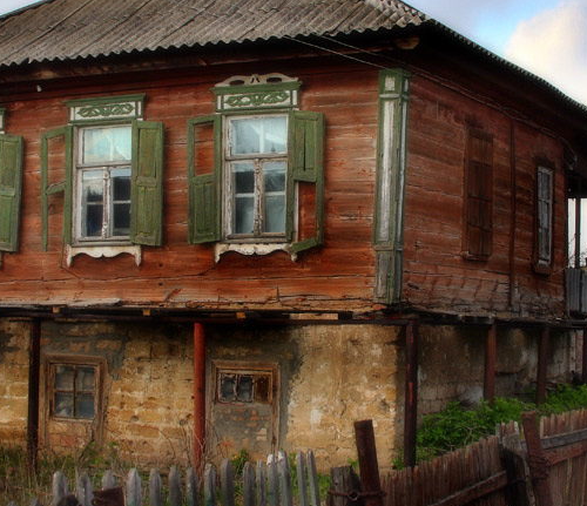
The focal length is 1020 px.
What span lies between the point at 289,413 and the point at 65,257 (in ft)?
11.3

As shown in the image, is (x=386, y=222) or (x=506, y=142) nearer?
(x=386, y=222)

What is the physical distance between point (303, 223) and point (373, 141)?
1.20 meters

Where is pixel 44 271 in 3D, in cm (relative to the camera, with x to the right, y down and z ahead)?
(-316, 24, 1283)

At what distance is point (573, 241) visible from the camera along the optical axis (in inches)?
680

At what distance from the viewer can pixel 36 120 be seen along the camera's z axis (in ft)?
42.3

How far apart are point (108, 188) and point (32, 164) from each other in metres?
1.29

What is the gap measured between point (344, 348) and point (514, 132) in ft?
14.7

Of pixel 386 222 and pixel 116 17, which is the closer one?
pixel 386 222

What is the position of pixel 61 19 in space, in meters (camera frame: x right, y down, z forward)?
(-3.13, -3.16, 13.56)

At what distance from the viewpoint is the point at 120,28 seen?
41.3 feet

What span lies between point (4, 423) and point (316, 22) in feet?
22.1

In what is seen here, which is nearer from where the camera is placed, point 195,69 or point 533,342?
point 195,69

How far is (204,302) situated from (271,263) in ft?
3.11

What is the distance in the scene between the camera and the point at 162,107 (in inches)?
477

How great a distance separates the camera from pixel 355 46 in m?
10.9

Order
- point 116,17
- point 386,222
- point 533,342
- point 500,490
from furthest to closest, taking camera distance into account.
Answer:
point 533,342
point 116,17
point 386,222
point 500,490

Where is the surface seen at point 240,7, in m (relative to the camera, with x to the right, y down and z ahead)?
(-0.64, -2.93, 12.12)

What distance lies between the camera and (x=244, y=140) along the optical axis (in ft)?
38.3

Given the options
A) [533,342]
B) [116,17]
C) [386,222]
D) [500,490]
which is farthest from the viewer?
[533,342]

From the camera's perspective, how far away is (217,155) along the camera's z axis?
11639mm

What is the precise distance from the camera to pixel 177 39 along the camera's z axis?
11540 millimetres

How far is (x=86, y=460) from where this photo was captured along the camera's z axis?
41.0ft
